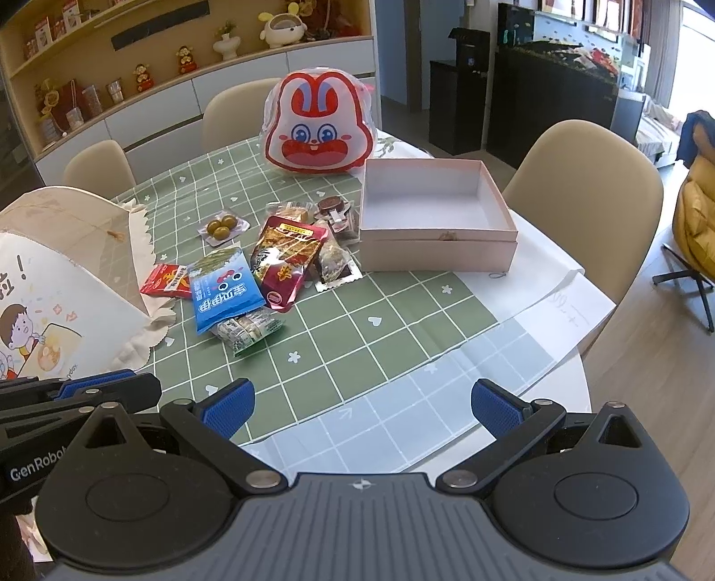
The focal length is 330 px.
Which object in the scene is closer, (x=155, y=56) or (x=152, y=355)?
(x=152, y=355)

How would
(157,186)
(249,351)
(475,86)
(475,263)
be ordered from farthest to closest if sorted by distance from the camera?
(475,86) > (157,186) > (475,263) > (249,351)

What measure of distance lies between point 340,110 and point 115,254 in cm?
47.6

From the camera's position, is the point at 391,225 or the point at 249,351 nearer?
the point at 249,351

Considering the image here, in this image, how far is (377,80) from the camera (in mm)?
1392

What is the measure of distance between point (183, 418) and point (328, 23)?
1862mm

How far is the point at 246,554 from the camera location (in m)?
0.036

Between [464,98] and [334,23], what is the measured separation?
3.837ft

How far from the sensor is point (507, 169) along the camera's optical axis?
2.171 meters

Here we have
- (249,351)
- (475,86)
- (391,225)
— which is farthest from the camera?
(475,86)

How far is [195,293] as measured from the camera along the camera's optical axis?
1.301 feet

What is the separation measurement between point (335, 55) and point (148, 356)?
1.483 metres

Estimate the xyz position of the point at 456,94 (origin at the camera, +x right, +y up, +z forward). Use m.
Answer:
(0.671, 1.466, 1.963)

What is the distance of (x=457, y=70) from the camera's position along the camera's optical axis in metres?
1.831

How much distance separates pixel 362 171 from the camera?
615 mm

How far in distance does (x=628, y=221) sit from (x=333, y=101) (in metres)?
0.639

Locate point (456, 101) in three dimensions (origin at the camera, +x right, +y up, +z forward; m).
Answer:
(0.685, 1.435, 2.008)

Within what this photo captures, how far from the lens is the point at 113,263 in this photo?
0.491 metres

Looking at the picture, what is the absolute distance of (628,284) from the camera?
54.7cm

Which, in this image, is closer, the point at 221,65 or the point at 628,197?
the point at 628,197

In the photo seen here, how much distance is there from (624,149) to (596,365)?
0.978m

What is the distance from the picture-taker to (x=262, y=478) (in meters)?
0.056

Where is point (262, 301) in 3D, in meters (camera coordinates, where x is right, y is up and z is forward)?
(-0.117, 0.001, 0.385)
